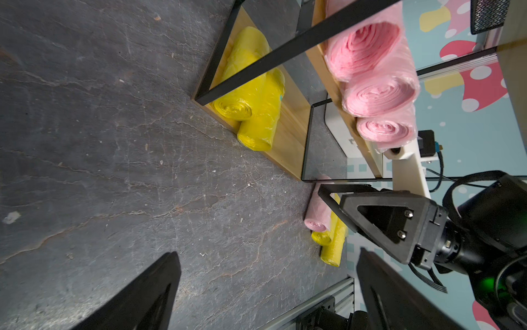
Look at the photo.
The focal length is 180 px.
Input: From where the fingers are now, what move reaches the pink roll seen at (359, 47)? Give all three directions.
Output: 7.8 centimetres right, 9.7 centimetres up, 11.2 centimetres forward
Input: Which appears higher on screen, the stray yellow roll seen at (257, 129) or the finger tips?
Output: the stray yellow roll seen at (257, 129)
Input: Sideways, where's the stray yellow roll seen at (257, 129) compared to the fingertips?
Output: 1.3 centimetres left
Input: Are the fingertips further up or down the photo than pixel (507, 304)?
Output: up
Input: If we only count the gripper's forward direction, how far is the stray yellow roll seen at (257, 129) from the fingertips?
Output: 19.6 centimetres
